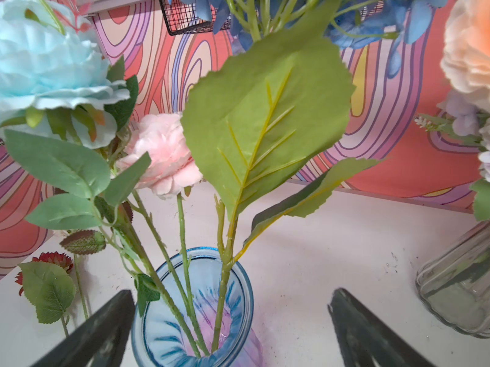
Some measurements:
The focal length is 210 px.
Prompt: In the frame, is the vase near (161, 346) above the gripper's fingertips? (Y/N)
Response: N.

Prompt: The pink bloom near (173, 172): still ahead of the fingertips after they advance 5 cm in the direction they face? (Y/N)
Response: Y.

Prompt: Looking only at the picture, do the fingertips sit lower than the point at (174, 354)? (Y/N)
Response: N.

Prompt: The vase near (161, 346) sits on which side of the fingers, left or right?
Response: left

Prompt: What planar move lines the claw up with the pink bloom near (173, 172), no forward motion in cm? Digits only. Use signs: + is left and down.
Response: (4.3, -2.3)

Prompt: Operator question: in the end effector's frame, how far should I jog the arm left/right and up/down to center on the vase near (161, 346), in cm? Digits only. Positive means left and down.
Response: (5.7, 10.4)

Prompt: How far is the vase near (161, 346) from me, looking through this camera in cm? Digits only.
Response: 17.2

